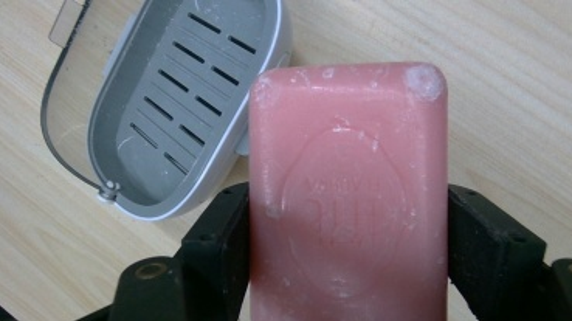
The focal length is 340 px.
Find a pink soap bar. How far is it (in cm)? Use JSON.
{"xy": [348, 210], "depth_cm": 8.2}
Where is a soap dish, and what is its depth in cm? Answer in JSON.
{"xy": [183, 101], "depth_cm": 16.9}
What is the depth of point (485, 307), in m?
0.074
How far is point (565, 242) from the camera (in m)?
0.176
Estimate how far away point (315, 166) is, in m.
0.082
